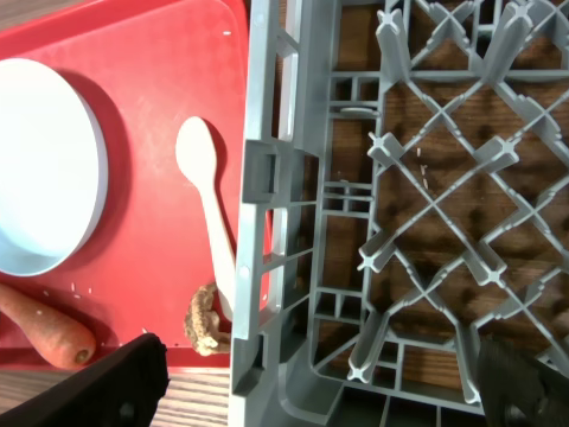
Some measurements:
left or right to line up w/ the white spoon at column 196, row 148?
left
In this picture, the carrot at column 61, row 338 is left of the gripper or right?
left
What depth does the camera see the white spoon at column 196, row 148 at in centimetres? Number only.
29.3
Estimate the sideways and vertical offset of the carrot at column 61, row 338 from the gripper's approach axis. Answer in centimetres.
left 21.6; down 15.6
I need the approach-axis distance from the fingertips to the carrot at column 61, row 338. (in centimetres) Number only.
17.1
